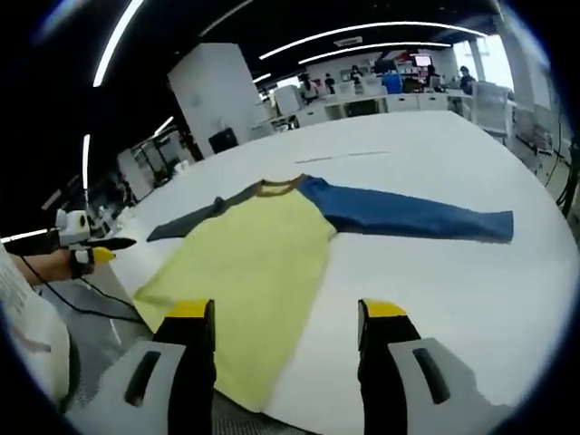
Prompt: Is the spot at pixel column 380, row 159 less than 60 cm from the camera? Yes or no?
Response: yes

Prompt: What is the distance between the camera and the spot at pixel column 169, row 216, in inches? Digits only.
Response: 25.4

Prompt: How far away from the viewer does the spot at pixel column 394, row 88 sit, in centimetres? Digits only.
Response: 161.8

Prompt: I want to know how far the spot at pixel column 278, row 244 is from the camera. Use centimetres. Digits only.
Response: 29.0

